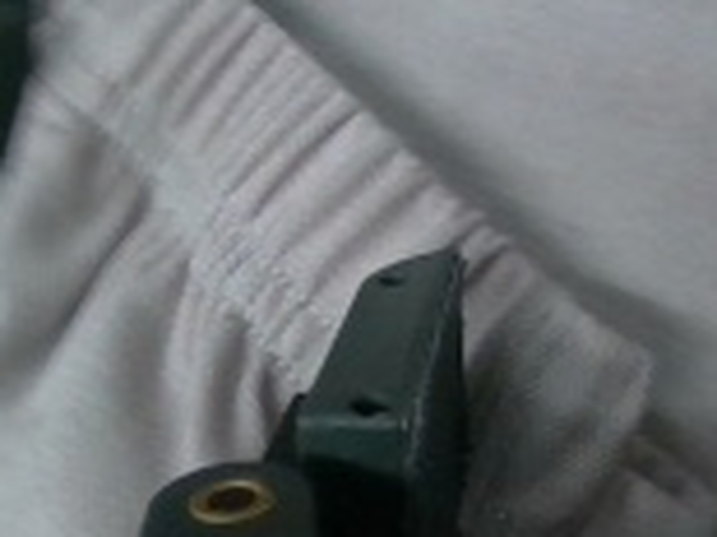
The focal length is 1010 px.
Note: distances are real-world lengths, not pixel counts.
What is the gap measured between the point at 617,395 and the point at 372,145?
5.2cm

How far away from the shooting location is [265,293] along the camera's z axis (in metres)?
0.135

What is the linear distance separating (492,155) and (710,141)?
0.031 metres

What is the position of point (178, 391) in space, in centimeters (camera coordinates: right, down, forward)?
(-2.4, 1.7, 14.4)

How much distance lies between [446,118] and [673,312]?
0.048 metres

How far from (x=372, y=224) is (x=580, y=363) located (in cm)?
3.7

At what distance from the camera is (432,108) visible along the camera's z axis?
0.497ft

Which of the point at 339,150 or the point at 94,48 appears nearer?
the point at 339,150

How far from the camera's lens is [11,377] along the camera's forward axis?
17.0 cm

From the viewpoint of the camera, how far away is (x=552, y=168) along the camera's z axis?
13.7cm

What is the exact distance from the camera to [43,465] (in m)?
0.151

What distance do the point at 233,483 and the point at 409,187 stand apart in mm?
62

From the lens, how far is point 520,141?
0.141 metres

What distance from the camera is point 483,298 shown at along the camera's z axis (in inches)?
4.39

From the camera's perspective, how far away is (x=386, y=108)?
0.156m

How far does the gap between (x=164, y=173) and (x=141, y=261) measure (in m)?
0.014

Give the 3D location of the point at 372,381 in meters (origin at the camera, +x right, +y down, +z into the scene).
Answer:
(0.001, 0.009, 0.077)

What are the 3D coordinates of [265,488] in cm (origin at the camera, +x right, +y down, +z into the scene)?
(-0.6, 1.5, 7.1)

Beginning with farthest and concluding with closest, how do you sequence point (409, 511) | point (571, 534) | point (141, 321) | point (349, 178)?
1. point (141, 321)
2. point (349, 178)
3. point (571, 534)
4. point (409, 511)

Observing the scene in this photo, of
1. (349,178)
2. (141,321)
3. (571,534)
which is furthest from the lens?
(141,321)

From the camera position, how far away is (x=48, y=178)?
171mm

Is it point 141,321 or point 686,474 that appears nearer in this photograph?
point 686,474

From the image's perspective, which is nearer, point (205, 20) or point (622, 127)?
point (622, 127)
